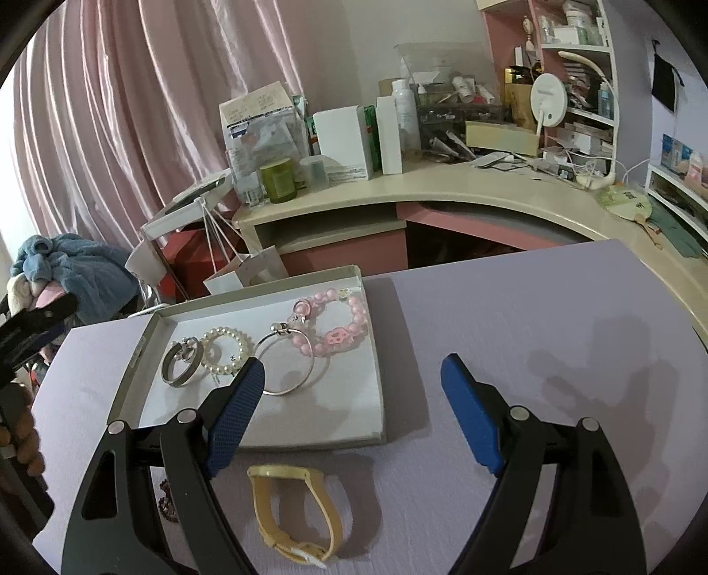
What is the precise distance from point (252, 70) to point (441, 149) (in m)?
0.678

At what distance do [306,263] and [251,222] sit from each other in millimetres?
176

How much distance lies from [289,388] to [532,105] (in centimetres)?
92.6

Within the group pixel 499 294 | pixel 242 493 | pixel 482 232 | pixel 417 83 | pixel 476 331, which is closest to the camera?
pixel 242 493

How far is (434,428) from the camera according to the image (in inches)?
6.88

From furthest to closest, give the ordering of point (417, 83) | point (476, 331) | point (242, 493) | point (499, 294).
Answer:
point (417, 83)
point (499, 294)
point (476, 331)
point (242, 493)

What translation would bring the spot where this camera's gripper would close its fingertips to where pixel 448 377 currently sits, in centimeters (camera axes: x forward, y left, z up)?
(-2.2, -3.9, -0.2)

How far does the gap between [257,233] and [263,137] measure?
9.41 inches

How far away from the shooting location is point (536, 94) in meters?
0.507

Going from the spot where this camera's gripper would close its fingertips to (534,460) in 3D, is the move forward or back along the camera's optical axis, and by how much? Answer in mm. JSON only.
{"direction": "back", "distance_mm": 79}

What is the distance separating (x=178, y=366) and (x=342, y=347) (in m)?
0.200

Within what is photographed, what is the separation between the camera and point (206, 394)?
230 mm

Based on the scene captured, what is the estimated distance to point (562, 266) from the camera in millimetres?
266

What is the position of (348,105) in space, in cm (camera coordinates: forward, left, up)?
(78.6, 1.8, 62.5)

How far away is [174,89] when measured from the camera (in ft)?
1.857

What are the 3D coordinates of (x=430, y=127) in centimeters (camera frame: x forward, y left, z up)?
(69.9, -23.2, 48.5)

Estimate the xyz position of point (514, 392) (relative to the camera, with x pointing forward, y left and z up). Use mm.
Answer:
(178, -127, -82)

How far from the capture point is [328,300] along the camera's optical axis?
296mm

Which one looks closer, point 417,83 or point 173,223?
point 173,223

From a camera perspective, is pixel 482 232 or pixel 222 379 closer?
pixel 222 379

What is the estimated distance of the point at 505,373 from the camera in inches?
7.57

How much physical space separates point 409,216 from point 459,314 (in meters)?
0.407

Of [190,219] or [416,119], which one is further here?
[416,119]

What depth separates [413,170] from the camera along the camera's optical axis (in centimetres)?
64.3

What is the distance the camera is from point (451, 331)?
239mm

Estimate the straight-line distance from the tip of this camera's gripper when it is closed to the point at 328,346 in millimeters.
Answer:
119

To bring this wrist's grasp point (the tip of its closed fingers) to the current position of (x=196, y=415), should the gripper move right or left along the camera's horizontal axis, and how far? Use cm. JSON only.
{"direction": "left", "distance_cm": 5.2}
